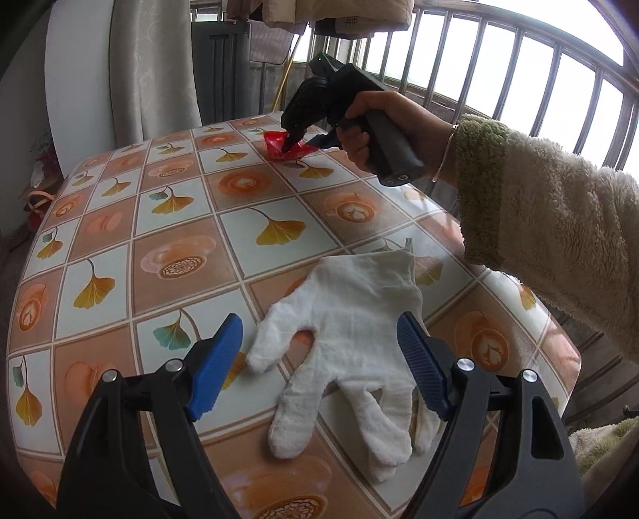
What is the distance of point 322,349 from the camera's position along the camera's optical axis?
150 millimetres

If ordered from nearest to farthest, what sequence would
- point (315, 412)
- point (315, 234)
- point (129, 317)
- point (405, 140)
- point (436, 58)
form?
1. point (315, 412)
2. point (129, 317)
3. point (405, 140)
4. point (315, 234)
5. point (436, 58)

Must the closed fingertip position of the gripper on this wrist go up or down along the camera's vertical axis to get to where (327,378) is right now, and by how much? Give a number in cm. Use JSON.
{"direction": "down", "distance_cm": 4.2}

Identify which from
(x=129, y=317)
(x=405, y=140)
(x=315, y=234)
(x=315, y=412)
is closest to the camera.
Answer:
(x=315, y=412)

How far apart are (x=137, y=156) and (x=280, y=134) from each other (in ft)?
0.931

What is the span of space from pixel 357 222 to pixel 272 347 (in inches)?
6.40

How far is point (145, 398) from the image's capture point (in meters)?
0.055

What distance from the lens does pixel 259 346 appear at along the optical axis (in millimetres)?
139

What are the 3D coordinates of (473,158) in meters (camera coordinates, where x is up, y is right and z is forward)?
(0.075, 0.119, 0.154)

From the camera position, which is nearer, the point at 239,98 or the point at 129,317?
the point at 129,317

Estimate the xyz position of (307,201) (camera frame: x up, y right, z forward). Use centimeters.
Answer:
(6.0, -1.5, 27.4)

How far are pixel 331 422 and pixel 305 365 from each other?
4.0cm

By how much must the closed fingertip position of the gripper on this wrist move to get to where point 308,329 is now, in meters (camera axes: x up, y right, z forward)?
(-0.017, -0.008, 0.031)

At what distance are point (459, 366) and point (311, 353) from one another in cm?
10.0

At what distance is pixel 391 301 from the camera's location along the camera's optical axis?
0.601 feet

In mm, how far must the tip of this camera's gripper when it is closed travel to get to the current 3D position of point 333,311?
42

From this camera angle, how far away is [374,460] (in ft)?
0.314

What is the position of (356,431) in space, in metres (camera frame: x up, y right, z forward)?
(-0.105, 0.021, 0.117)

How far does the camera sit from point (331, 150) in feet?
1.275

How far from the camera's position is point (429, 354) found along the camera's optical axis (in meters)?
0.080

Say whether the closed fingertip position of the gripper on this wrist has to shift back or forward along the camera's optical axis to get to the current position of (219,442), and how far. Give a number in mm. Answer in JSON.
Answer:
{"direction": "back", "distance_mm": 30}

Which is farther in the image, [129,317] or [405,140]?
[405,140]

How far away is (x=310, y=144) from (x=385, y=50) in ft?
3.160

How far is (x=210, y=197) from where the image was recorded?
262mm

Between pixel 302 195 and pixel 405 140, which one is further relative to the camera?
pixel 302 195

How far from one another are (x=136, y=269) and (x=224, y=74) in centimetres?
88.1

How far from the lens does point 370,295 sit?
0.604ft
